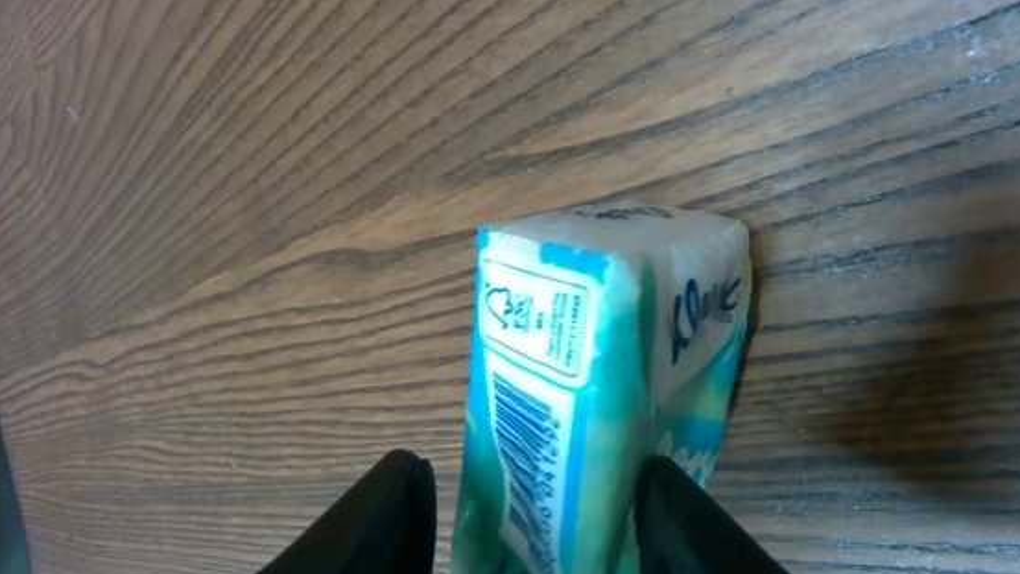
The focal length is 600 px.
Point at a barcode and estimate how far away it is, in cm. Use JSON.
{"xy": [524, 418], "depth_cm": 7.6}
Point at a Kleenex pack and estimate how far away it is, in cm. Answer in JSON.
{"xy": [611, 298], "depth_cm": 6.7}
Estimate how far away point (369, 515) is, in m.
0.071
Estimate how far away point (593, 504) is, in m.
0.073
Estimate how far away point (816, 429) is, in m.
0.106
